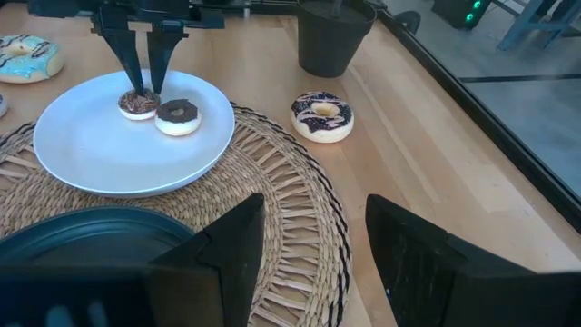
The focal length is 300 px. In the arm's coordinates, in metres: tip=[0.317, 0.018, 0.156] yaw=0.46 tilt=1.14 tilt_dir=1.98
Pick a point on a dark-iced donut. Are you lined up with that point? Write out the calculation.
Dark-iced donut: pixel (321, 115)
Where the gripper would land if lowered straight down: below the picture
Gap right in the picture ≈ 0.044 m
Gap up in the picture ≈ 0.242 m
Picture right, in the arm's axes = (cos(yaw), sin(yaw)) = (cos(0.46), sin(0.46)) = (0.896, 0.444)
Picture up, in the arm's axes = (-sin(yaw), cos(yaw)) = (-0.444, 0.896)
Move = gap right × picture right + gap up × picture up = 0.044 × (0.896, 0.444) + 0.242 × (-0.444, 0.896) = (-0.068, 0.236) m
Goal = tip + move = (0.317, 0.018) + (-0.068, 0.236) = (0.249, 0.254) m
Distance to move = √((-0.068)² + 0.236²) = 0.246 m
Lined up (within 0.02 m)? 0.246 ≥ 0.02, so no
